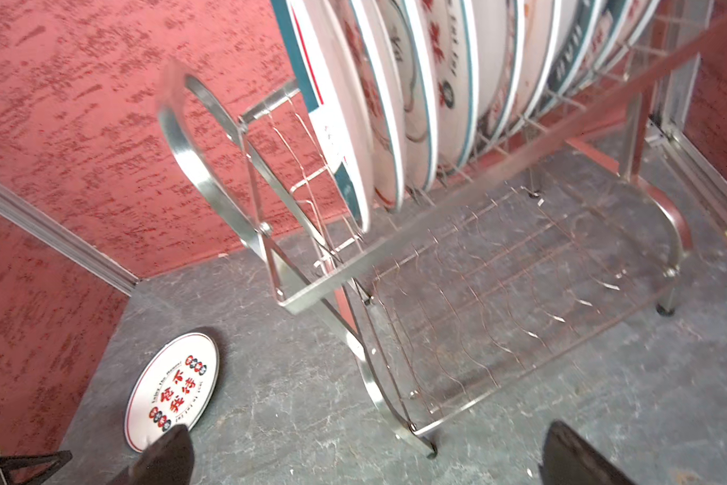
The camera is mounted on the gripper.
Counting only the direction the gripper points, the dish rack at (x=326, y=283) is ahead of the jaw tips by four inches.
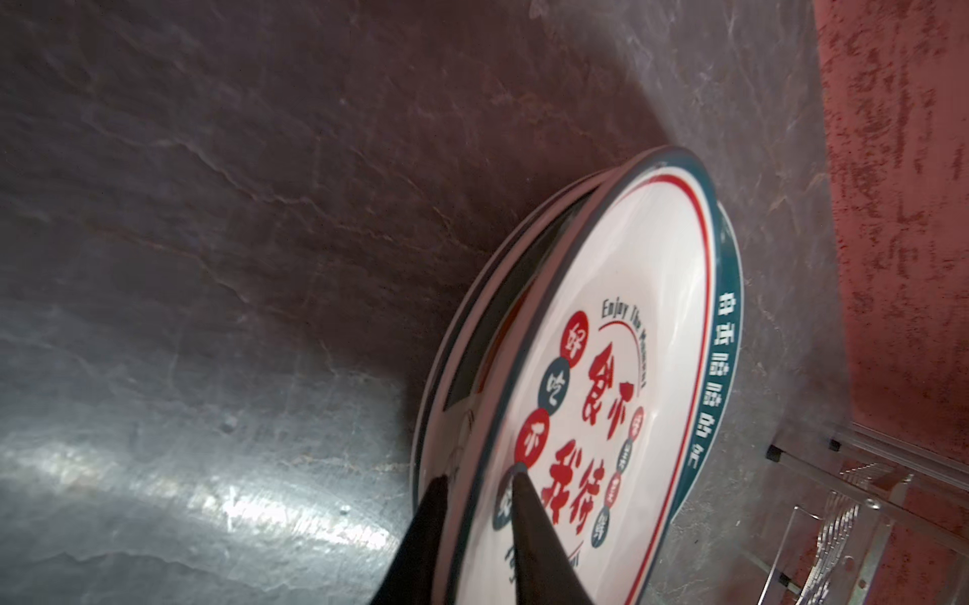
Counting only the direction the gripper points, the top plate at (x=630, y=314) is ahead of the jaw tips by three inches.
